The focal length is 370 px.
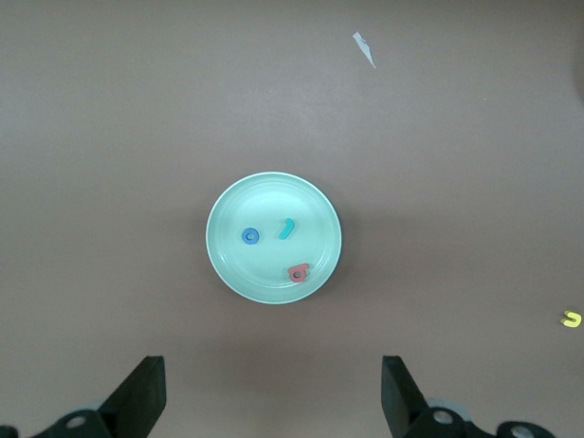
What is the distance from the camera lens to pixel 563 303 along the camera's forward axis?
557mm

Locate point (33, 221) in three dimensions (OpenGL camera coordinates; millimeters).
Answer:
(-404, -4, -576)

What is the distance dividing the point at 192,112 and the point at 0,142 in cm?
29.8

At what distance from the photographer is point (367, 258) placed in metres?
0.561

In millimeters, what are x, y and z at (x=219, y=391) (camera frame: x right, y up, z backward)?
(-122, -290, -613)

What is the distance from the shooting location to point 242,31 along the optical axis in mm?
513

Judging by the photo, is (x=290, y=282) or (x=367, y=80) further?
(x=290, y=282)

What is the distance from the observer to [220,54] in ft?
1.704

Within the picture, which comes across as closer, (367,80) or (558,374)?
(367,80)

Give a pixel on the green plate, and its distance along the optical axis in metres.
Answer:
(236, 266), 0.562 metres

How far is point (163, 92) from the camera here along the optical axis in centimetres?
53.2

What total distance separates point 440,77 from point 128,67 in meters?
0.442

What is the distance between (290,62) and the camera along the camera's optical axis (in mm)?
517

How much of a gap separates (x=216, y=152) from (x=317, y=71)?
184 mm

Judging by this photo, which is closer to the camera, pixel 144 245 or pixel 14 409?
pixel 144 245

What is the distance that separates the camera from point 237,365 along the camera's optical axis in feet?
1.978

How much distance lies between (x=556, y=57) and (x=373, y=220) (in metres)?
0.334

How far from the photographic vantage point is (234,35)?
514mm
